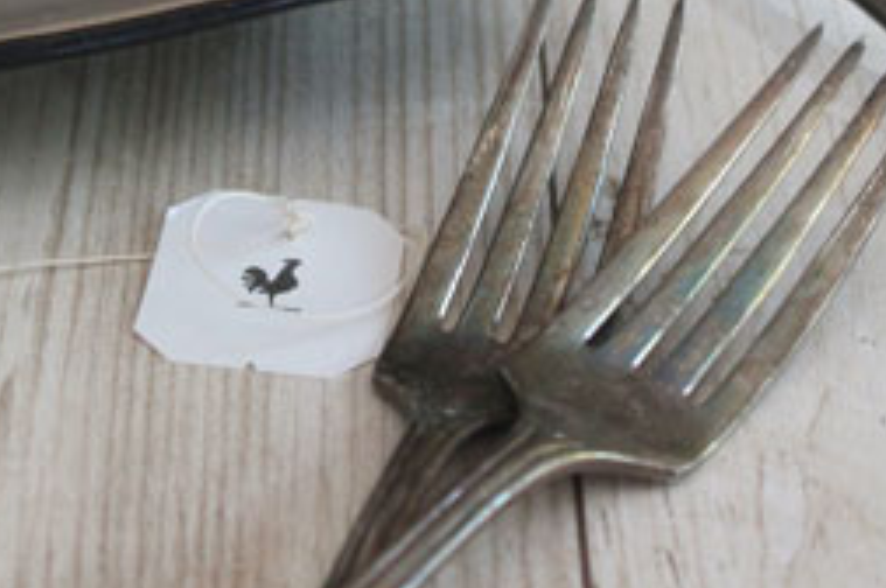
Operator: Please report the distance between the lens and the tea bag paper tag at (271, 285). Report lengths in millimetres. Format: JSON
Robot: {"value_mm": 457}
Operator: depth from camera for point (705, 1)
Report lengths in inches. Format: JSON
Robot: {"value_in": 19.9}
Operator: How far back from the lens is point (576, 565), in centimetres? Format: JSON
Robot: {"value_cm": 42.4}
